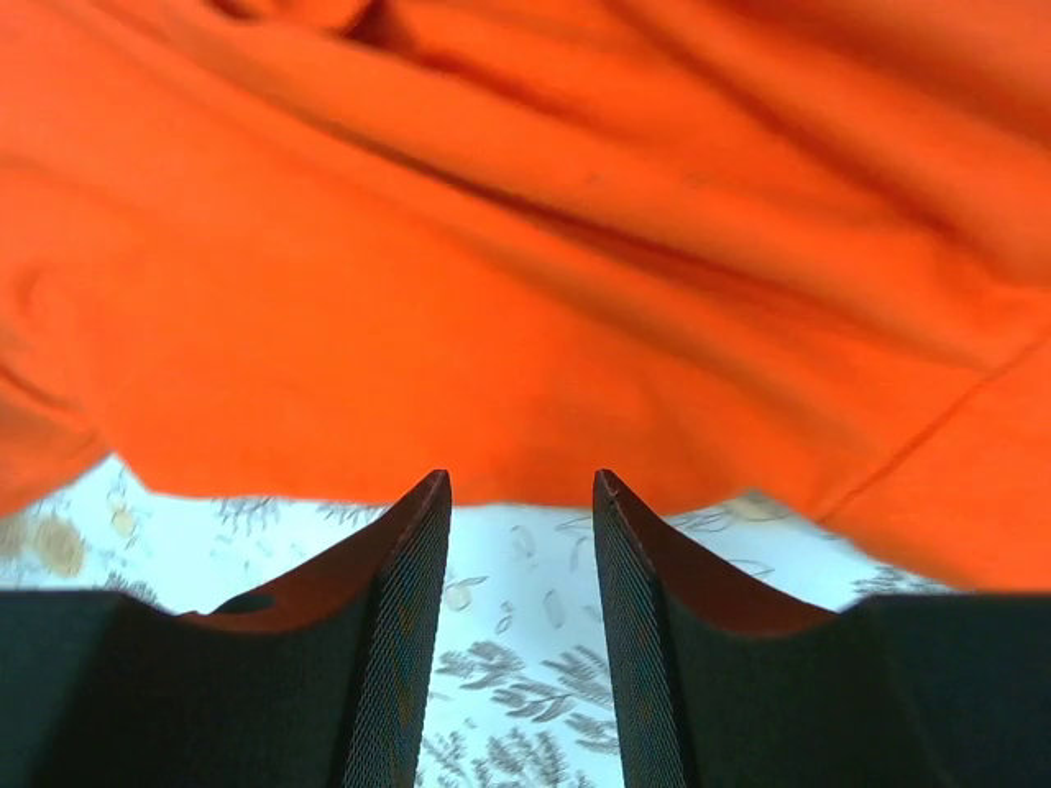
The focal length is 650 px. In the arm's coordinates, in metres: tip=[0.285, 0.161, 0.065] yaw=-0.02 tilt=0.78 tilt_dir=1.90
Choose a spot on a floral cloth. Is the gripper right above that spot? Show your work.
Floral cloth: at (519, 706)
Where the gripper would land: (574, 441)
Gap right in the image ≈ -0.020 m
Gap up in the image ≈ -0.096 m
Image right, in the arm's axes = (cos(yaw), sin(yaw)) = (cos(-0.02), sin(-0.02)) = (1.000, -0.020)
Image up, in the arm's axes = (-sin(yaw), cos(yaw)) = (0.020, 1.000)
Move = gap right · image right + gap up · image up = -0.020 · (1.000, -0.020) + (-0.096) · (0.020, 1.000) = (-0.022, -0.096) m
Target = tip + move = (0.285, 0.161) + (-0.022, -0.096) = (0.263, 0.065) m
Distance to move = √((-0.022)² + (-0.096)²) = 0.098 m
Lined up (within 0.02 m)? 0.098 ≥ 0.02, so no
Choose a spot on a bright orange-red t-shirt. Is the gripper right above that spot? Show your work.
Bright orange-red t-shirt: at (710, 250)
Where the gripper would land: (574, 441)
Gap right in the image ≈ 0.038 m
Gap up in the image ≈ 0.054 m
Image right, in the arm's axes = (cos(yaw), sin(yaw)) = (cos(-0.02), sin(-0.02)) = (1.000, -0.020)
Image up, in the arm's axes = (-sin(yaw), cos(yaw)) = (0.020, 1.000)
Move = gap right · image right + gap up · image up = 0.038 · (1.000, -0.020) + 0.054 · (0.020, 1.000) = (0.039, 0.053) m
Target = tip + move = (0.285, 0.161) + (0.039, 0.053) = (0.324, 0.214) m
Distance to move = √(0.039² + 0.053²) = 0.066 m
Lined up (within 0.02 m)? 0.066 ≥ 0.02, so no
